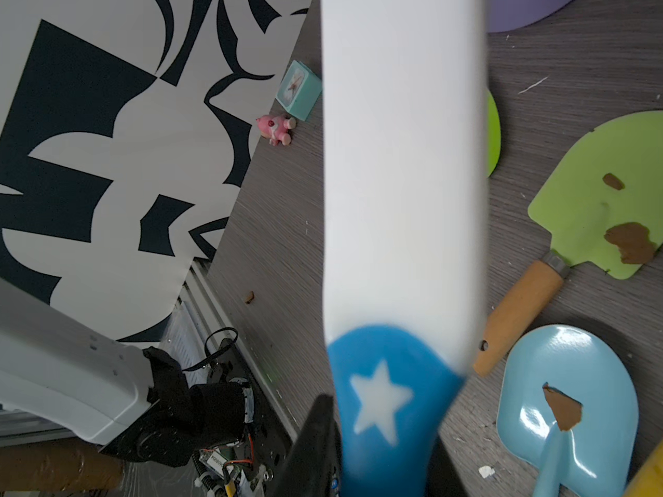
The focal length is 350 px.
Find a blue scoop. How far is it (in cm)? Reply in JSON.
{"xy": [559, 357], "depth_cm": 21.6}
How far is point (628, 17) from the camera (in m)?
0.241
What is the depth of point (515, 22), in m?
0.291
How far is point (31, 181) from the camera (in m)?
0.467
